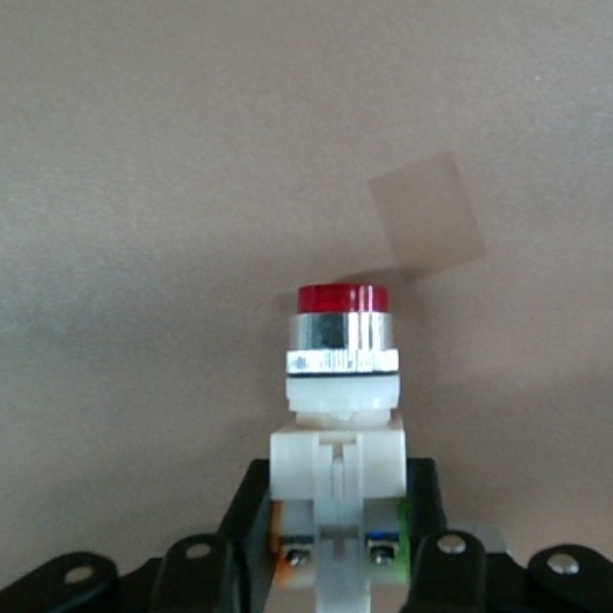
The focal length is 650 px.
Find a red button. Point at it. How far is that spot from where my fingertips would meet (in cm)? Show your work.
Where the fingertips would meet: pixel (343, 496), depth ≈ 16.4 cm
Red button: pixel (343, 296), depth ≈ 15.1 cm
Ahead = object depth − fingertip depth = 15.1 − 16.4 = -1.3 cm
Right of the fingertips ≈ 0.1 cm
Down from the fingertips ≈ -5.2 cm
Straight-line distance = √(ahead² + right² + down²) = √((-1.3)² + 0.1² + (-5.2)²) = 5.4 cm
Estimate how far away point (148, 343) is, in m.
0.177
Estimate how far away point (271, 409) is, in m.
0.178
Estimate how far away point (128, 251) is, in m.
0.175
